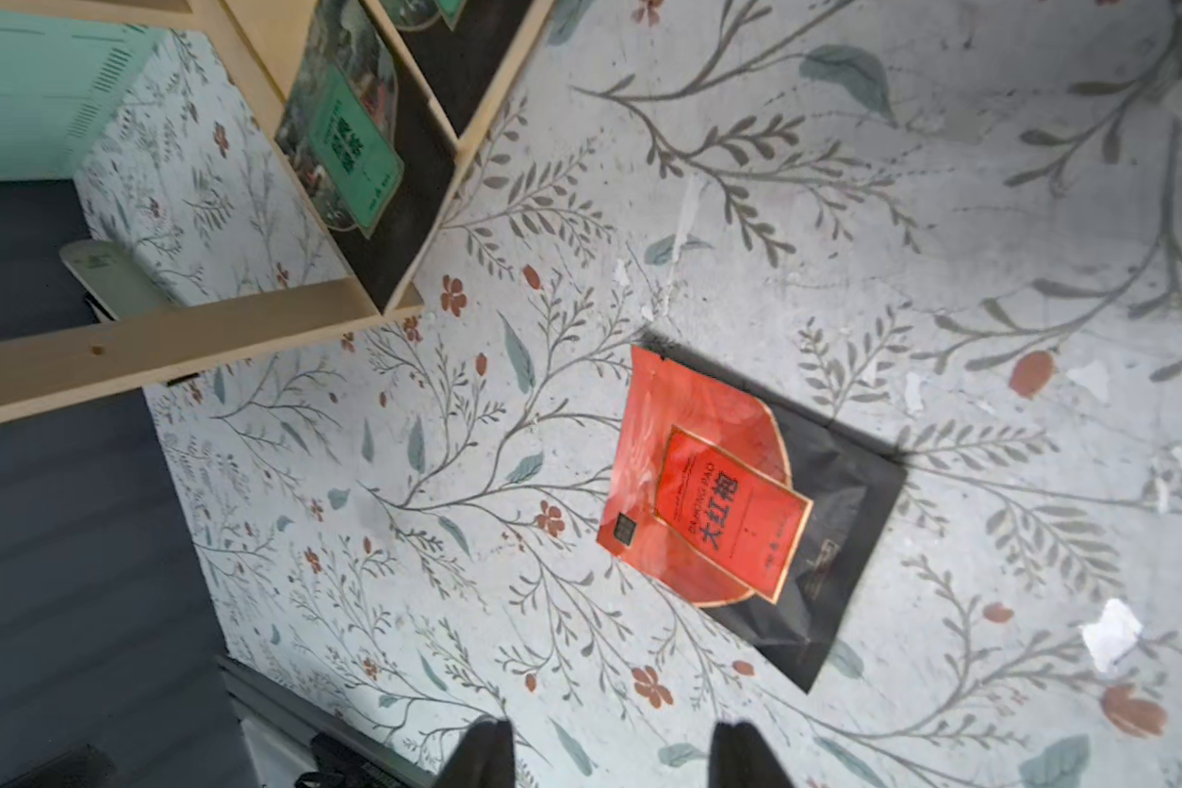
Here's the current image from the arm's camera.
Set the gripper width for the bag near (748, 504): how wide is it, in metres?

0.088 metres

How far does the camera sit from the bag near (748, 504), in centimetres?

19.8 centimetres

